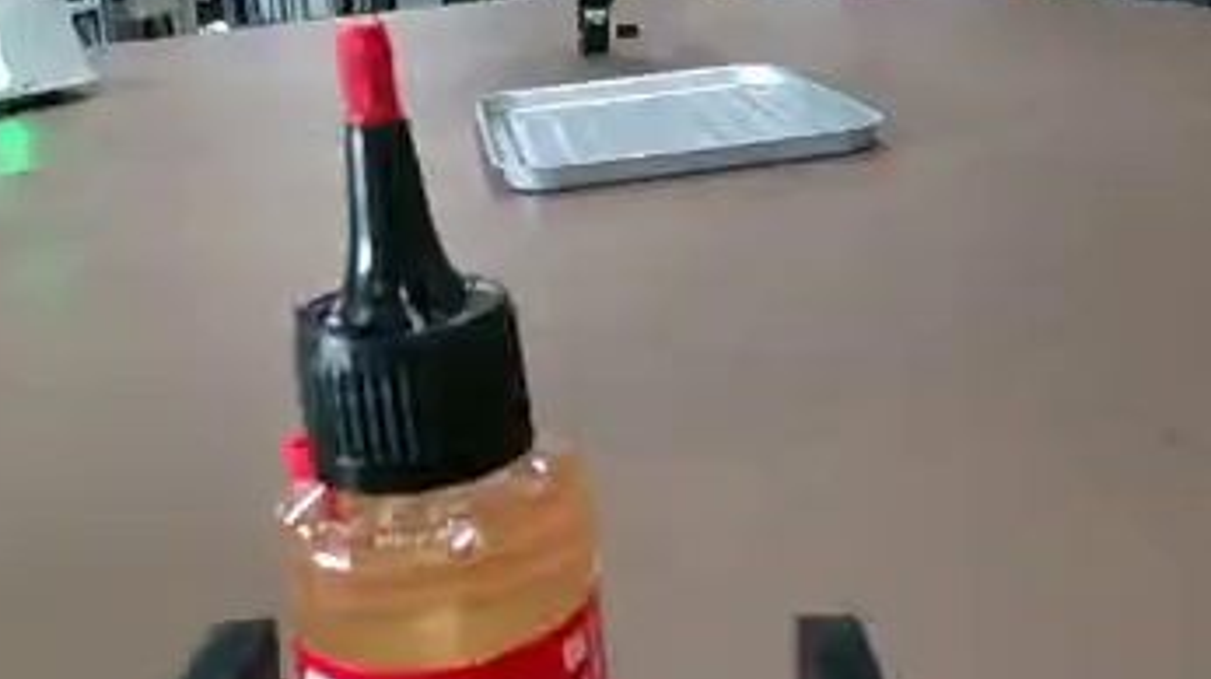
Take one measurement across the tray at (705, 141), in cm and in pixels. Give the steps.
True size ≈ 20.4 cm
Opposite edges: (484, 146), (859, 101)
Size in the image = √((859 − 484)² + (146 − 101)²) = 378 px
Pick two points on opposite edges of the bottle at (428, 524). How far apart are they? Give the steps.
True size ≈ 3.0 cm
Opposite edges: (286, 539), (589, 508)
Size in the image = √((589 − 286)² + (539 − 508)²) = 305 px
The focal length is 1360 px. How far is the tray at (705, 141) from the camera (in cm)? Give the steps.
Distance = focal length × true size ÷ size in the image = 1360 × 20.4 ÷ 378 = 73.4 cm
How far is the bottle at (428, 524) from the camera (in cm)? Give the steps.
Distance = focal length × true size ÷ size in the image = 1360 × 3.0 ÷ 305 = 13.4 cm
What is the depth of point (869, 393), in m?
0.370
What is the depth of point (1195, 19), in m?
1.028
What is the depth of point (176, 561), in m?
0.311
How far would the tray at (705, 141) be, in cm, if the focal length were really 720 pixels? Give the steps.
Distance = focal length × true size ÷ size in the image = 720 × 20.4 ÷ 378 = 38.9 cm
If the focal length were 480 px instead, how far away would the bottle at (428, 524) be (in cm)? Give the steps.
Distance = focal length × true size ÷ size in the image = 480 × 3.0 ÷ 305 = 4.7 cm
